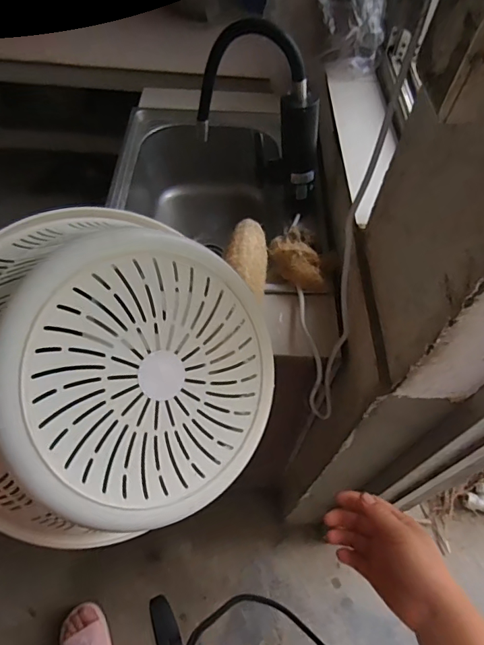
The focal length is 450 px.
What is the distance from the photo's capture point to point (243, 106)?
106.1 centimetres

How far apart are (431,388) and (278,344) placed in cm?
24.1

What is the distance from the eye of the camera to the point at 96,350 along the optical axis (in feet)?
1.054

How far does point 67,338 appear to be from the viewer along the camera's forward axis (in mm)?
311

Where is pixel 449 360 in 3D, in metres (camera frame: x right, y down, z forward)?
(0.221, 0.041, 0.478)

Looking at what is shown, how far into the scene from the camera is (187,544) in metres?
1.179

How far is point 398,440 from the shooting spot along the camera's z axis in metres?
0.692

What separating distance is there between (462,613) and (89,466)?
1.059 ft

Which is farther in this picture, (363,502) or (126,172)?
(126,172)

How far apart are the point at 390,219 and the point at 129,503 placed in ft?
1.468

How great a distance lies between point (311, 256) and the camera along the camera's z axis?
734 mm

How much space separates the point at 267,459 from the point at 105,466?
997mm

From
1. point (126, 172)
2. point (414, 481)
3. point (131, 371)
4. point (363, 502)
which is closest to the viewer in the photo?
point (131, 371)

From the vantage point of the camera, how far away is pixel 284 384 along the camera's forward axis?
1246 mm

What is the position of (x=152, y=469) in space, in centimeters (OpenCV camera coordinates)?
(-6.8, 11.2, 34.0)

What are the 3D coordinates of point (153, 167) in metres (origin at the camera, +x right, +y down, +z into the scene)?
(-0.209, -0.367, 1.055)

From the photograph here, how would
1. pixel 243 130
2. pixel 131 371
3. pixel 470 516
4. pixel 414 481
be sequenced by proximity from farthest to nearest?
pixel 470 516 > pixel 243 130 > pixel 414 481 > pixel 131 371

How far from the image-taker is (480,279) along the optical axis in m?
0.367

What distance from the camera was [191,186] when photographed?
1088mm

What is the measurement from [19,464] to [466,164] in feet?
1.410

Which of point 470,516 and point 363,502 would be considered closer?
point 363,502

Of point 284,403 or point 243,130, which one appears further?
point 284,403

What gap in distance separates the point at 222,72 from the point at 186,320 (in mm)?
905
